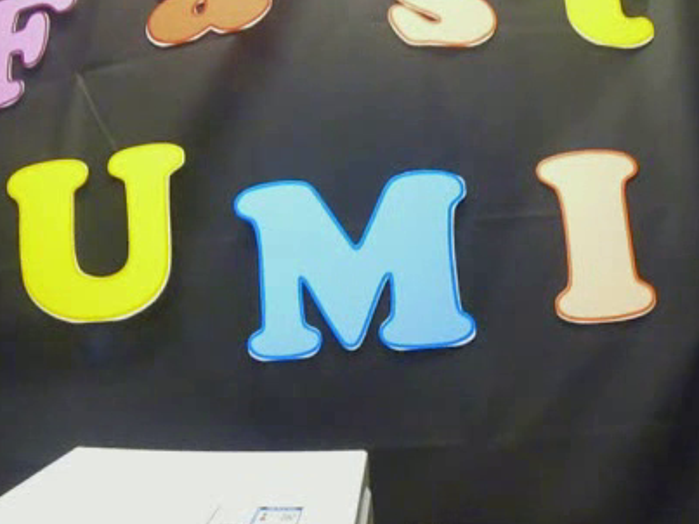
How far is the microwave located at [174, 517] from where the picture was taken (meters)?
Around 0.458m.

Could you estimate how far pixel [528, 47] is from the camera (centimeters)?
About 85.0cm.

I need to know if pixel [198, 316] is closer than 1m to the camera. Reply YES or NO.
YES

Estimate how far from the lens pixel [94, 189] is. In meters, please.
About 0.860m from the camera.

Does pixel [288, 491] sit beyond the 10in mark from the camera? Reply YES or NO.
YES

